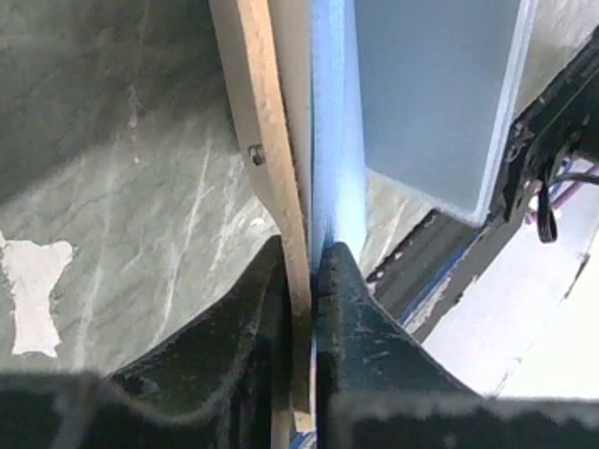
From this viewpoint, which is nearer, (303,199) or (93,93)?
(303,199)

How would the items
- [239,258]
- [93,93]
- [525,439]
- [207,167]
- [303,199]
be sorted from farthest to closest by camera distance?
[239,258] > [207,167] > [93,93] > [303,199] > [525,439]

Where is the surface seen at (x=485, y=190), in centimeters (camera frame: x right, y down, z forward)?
(4.3, -0.8, 16.6)

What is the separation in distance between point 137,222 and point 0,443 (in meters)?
0.144

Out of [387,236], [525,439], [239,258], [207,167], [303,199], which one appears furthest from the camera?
[387,236]

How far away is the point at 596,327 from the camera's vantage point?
1090 millimetres

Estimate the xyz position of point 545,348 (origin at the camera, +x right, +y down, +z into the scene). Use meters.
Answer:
(0.374, 0.188, 1.097)

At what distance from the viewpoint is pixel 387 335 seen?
0.309ft

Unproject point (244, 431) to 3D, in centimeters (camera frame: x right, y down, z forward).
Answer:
(-0.5, 1.8, 6.4)

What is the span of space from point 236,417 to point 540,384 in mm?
1113

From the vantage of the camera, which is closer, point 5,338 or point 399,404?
point 399,404

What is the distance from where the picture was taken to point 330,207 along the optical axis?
0.125 metres

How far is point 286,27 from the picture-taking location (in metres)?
0.109

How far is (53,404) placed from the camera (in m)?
0.035

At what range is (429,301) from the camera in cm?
40.3

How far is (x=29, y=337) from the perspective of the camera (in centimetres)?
16.7

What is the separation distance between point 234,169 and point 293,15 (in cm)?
9.3

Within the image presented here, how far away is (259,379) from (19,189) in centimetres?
8.1

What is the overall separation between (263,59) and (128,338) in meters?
0.109

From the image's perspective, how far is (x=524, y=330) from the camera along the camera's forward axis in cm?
80.8

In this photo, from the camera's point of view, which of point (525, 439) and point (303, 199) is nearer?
point (525, 439)

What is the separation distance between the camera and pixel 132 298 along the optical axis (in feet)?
0.623

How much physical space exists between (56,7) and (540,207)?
0.353m
